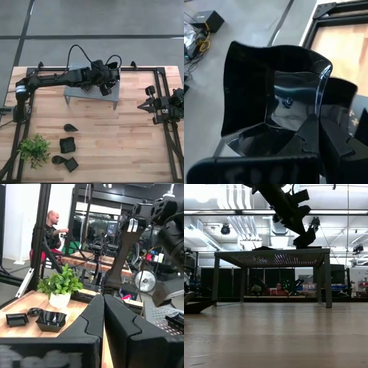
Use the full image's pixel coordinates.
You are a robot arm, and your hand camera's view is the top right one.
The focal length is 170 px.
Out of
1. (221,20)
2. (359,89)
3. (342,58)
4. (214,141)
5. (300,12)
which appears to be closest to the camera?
(359,89)

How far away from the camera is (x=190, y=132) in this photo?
1.911 meters

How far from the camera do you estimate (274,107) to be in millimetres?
156

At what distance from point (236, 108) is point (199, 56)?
2.771 meters

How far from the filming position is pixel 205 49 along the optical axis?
8.802ft

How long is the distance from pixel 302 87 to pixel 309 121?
5.0cm

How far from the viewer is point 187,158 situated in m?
1.726

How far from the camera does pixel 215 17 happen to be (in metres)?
2.652

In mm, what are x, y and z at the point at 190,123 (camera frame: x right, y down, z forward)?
(-919, 351, 1984)

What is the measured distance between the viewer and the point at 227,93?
0.502 feet

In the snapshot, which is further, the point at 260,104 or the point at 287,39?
the point at 287,39

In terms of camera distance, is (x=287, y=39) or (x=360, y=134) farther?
(x=287, y=39)

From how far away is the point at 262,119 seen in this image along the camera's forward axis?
161 millimetres

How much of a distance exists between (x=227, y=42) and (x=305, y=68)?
98.96 inches

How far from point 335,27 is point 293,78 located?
1.283 ft

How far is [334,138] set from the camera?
7.0 cm

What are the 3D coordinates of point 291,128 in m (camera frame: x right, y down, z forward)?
(0.014, 0.031, 0.142)
